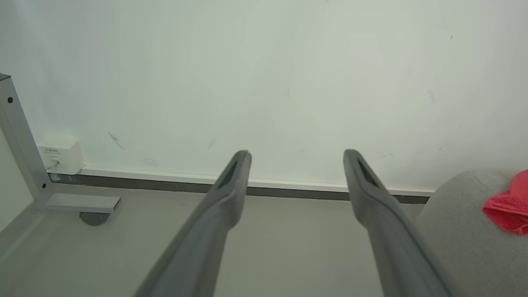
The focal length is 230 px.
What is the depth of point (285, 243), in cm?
65.9
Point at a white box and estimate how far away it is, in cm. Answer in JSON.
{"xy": [58, 150], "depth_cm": 58.0}
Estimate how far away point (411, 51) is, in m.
0.610
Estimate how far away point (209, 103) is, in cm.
61.8
